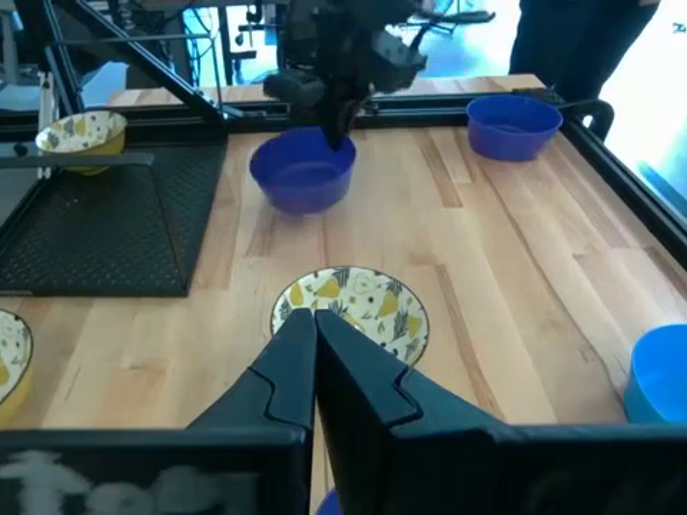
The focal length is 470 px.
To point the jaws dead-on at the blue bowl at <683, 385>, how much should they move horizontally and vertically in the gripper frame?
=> 30.4cm right, then 16.5cm down
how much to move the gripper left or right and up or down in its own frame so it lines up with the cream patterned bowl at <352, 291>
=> 5.4cm right, then 11.7cm down
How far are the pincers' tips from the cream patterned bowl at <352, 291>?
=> Approximately 30.3cm
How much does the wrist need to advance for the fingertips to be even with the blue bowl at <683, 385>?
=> Approximately 20.3cm
